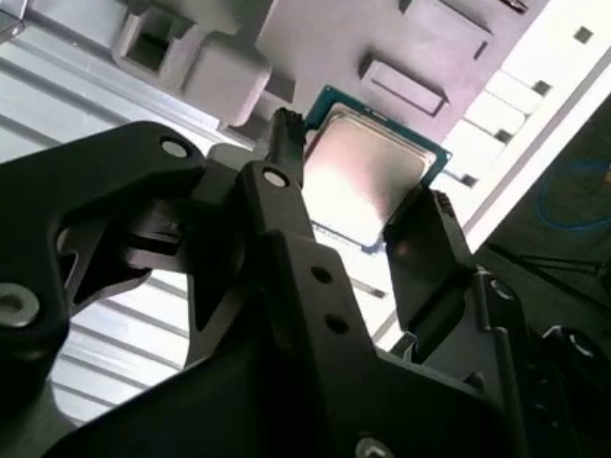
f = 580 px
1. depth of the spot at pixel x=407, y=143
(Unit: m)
~0.143 meters
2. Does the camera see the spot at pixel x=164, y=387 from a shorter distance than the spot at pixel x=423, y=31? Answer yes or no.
Yes
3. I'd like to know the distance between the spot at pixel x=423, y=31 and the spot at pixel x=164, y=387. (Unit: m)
~0.324 meters
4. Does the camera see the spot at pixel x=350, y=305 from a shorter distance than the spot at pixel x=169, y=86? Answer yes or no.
Yes
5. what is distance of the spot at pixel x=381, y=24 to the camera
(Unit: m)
~0.348 meters
